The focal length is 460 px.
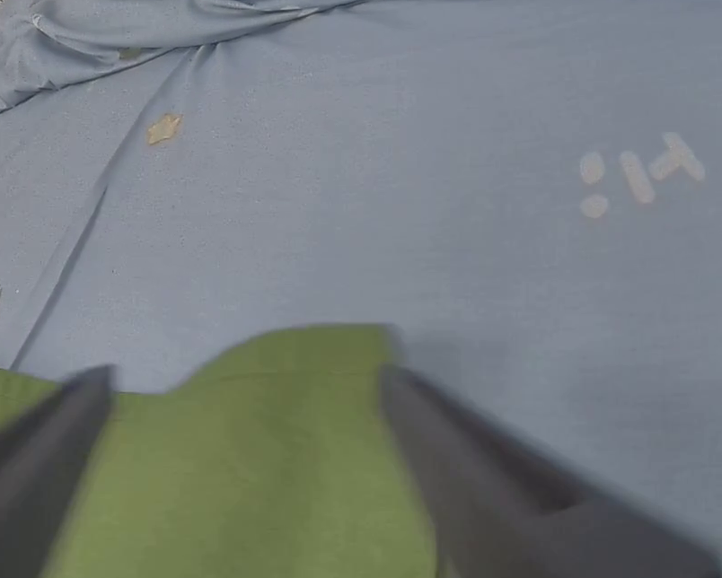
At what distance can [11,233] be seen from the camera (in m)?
0.314

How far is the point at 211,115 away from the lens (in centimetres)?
30.1

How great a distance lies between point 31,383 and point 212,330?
11.2cm

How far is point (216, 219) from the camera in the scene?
24.5cm

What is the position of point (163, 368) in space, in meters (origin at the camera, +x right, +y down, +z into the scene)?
(-0.088, 0.040, 0.208)

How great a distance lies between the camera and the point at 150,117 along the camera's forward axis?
1.084ft

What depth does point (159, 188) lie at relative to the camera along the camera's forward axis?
0.277 metres

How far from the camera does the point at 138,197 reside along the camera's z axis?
279 mm

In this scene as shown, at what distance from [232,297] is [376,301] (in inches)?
2.74

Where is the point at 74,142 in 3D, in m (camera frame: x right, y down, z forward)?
(-0.262, -0.125, 0.359)

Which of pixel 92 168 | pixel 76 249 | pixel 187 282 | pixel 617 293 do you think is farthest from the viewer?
pixel 92 168

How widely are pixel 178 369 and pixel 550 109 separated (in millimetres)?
206

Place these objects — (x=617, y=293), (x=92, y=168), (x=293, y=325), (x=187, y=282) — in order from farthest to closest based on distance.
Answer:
(x=92, y=168), (x=187, y=282), (x=293, y=325), (x=617, y=293)

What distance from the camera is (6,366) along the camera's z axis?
0.238m

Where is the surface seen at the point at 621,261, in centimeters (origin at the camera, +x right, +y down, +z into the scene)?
(9.3, -0.5, 16.4)

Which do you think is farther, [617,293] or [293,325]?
[293,325]

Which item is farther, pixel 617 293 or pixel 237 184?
pixel 237 184

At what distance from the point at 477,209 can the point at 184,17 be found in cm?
32.6

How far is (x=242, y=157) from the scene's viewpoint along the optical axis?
0.864ft

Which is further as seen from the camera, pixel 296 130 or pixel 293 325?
pixel 296 130

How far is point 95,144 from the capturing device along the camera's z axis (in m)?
0.342

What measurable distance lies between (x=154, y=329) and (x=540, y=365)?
0.559ft

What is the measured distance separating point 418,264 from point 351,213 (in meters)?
0.043
